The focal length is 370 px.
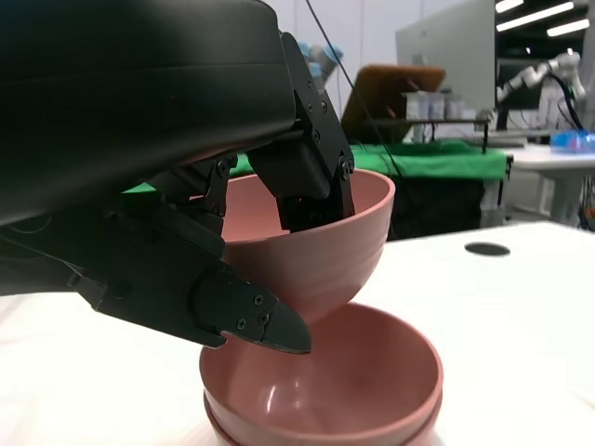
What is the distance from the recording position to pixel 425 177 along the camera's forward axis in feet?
2.845

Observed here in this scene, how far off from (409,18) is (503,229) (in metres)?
1.911

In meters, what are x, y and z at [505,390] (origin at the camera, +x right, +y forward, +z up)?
(0.140, 0.251, -0.116)

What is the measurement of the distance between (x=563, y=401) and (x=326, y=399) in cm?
15.7

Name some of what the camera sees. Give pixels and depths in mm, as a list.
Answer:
- green cloth [438, 159]: 869 mm
- screen [447, 45]: 1265 mm

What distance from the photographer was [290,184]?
0.133 m

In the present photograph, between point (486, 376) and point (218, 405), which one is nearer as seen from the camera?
point (218, 405)

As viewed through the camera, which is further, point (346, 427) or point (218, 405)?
point (346, 427)

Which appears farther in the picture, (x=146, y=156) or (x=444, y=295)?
(x=444, y=295)

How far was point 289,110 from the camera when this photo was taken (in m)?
0.093

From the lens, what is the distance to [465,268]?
0.467 metres

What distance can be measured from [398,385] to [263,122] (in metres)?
0.182

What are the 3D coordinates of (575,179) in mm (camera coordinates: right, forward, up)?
(824, 1100, 130)

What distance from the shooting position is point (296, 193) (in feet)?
0.454

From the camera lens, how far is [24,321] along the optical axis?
33.4cm

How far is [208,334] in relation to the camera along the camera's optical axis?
11.2 centimetres

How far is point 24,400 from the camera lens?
0.243 meters

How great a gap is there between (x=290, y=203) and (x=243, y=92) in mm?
71
